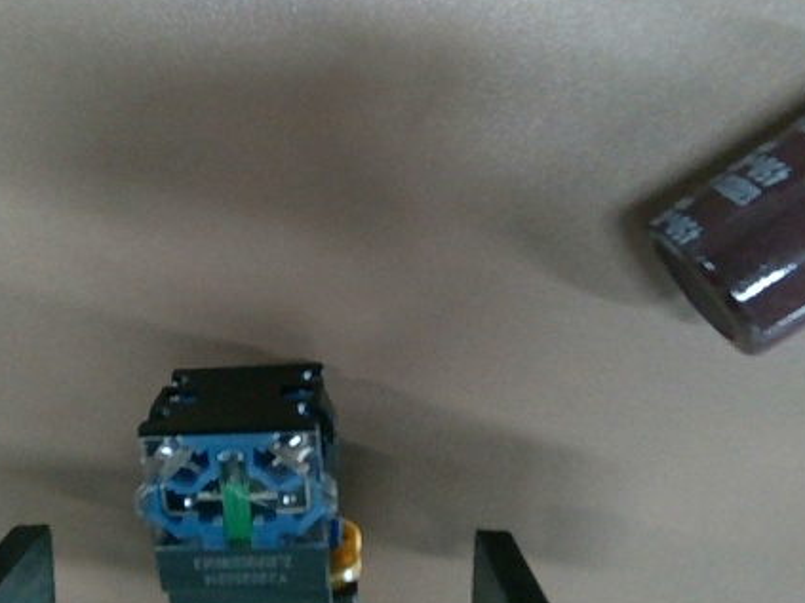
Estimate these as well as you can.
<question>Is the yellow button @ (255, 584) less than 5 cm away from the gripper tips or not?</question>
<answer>yes</answer>
